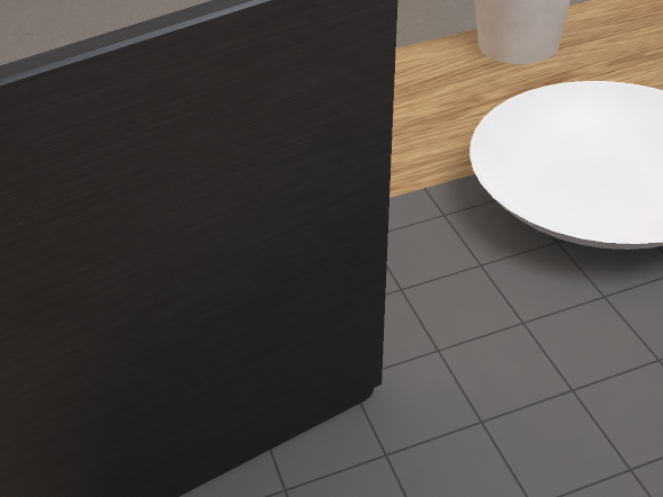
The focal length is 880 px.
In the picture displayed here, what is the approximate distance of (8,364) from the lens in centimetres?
28.4

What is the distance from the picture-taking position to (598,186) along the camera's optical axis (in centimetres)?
52.9

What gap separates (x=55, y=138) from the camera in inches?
9.37

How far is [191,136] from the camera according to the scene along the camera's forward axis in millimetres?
262

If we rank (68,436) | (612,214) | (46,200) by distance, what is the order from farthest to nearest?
(612,214), (68,436), (46,200)

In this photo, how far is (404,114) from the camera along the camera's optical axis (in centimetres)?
61.1

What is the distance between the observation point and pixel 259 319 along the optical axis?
337mm

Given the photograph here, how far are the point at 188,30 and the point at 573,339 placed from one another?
0.283m

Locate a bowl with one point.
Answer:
[596,163]

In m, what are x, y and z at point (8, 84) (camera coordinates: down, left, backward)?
(-0.041, 0.081, -0.221)

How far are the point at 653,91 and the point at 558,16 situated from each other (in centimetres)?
10.9

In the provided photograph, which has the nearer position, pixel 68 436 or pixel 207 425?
pixel 68 436

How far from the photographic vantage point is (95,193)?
25.7 cm

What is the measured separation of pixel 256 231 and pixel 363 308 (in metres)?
0.083

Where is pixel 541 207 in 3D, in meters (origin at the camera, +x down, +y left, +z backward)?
(-0.024, -0.124, -0.517)

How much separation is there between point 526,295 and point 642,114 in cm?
16.8

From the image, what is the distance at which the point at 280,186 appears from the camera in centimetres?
29.6

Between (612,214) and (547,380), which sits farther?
(612,214)
